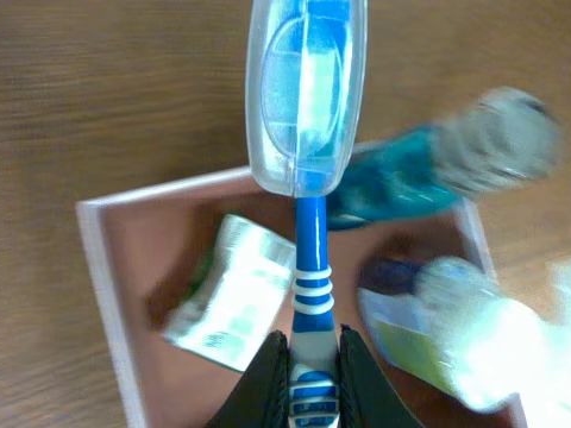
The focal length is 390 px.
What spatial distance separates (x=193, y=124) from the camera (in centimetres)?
27.8

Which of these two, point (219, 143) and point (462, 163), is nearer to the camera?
point (462, 163)

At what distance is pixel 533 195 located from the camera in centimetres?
33.5

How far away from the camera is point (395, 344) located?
0.232 metres

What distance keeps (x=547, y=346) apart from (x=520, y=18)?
34.6cm

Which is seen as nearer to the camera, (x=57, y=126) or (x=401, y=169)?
(x=401, y=169)

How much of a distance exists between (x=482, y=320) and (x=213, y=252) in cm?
16.5

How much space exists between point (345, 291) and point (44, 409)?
20.1cm

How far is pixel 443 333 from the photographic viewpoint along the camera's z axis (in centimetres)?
18.6

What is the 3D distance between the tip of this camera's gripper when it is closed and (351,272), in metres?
0.196

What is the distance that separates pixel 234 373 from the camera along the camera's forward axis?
26.2cm

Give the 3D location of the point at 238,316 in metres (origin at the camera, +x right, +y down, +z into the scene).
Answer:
(-0.028, 0.063, 0.238)

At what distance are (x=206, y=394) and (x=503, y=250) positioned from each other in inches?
10.43

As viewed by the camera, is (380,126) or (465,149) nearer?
(465,149)

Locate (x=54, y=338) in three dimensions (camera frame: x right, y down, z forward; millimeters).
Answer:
(-140, 76, 245)

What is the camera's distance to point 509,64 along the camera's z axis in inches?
13.66

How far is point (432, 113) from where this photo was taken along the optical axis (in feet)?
1.056

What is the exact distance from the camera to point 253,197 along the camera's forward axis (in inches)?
10.95

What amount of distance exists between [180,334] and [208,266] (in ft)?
0.145

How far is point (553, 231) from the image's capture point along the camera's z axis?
1.102ft

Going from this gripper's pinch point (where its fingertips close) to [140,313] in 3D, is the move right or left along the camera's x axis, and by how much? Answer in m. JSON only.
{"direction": "left", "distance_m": 0.099}

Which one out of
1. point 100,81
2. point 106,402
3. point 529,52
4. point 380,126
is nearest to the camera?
point 106,402

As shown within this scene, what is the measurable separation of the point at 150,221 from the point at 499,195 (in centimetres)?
28.6

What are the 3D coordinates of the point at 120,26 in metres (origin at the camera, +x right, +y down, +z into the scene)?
(-0.113, -0.130, 0.276)

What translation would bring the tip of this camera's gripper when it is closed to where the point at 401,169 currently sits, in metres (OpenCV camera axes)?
(0.041, -0.052, 0.061)

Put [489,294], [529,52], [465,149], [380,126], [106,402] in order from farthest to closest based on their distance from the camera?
[529,52]
[380,126]
[106,402]
[489,294]
[465,149]

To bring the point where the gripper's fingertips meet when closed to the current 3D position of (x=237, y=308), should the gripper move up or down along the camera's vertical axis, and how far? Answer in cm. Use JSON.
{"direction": "down", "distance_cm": 2.4}
